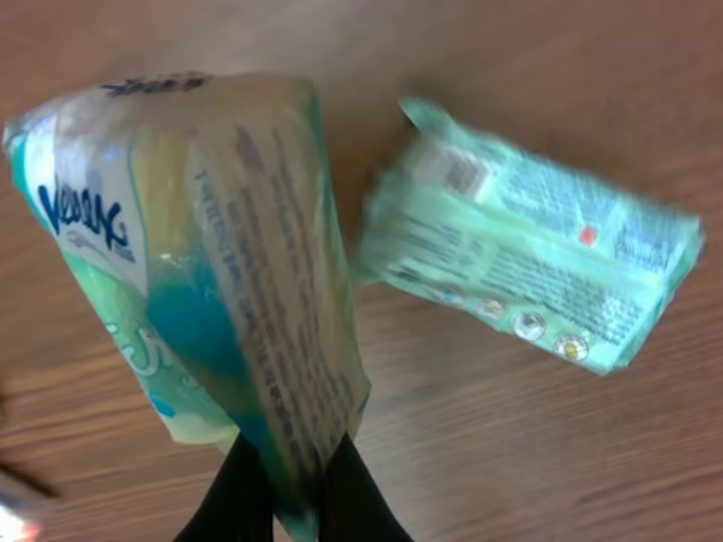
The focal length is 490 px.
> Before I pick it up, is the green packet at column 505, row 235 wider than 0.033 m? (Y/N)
Y
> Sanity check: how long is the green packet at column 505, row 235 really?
0.12 m
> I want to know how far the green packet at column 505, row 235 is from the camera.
0.19 m
